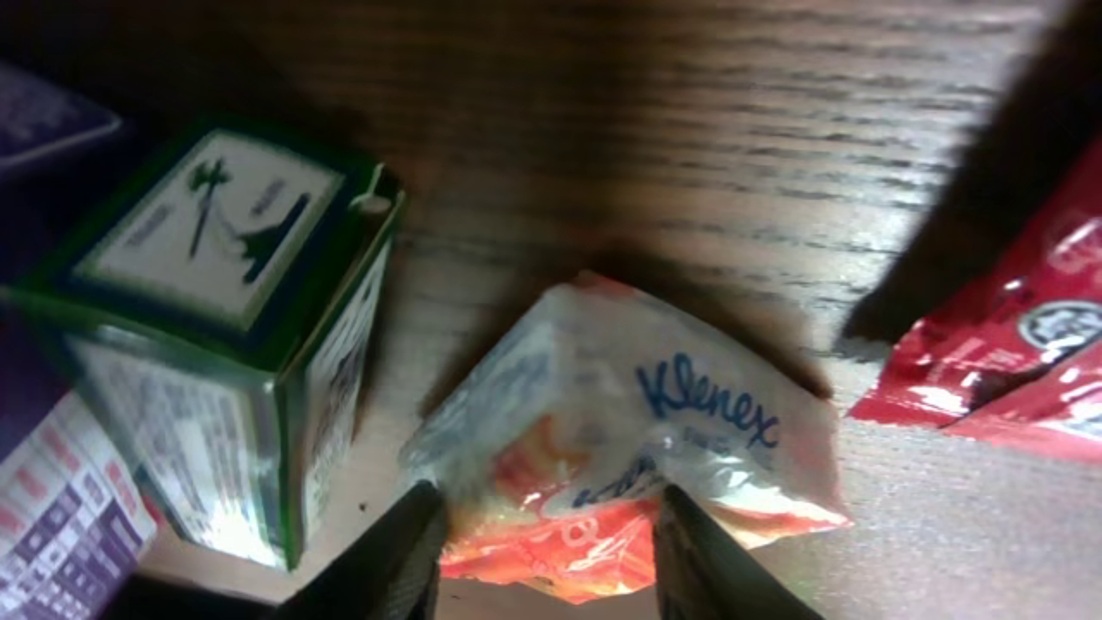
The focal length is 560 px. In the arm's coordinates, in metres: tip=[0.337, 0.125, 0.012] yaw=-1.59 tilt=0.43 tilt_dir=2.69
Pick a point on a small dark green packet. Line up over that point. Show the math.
Small dark green packet: at (200, 300)
Where the gripper would land: (544, 513)
Gap right in the image ≈ -0.036 m
Gap up in the image ≈ 0.051 m
Image right, in the arm's axes = (cos(yaw), sin(yaw)) = (cos(-1.59), sin(-1.59)) = (-0.019, -1.000)
Image up, in the arm's axes = (-sin(yaw), cos(yaw)) = (1.000, -0.019)
Move = gap right × image right + gap up × image up = -0.036 × (-0.019, -1.000) + 0.051 × (1.000, -0.019) = (0.052, 0.035) m
Target = tip + move = (0.337, 0.125) + (0.052, 0.035) = (0.389, 0.160) m
Length of the move = √(0.052² + 0.035²) = 0.063 m
Lined up to begin with (within 0.02 m)? 0.063 ≥ 0.02, so no
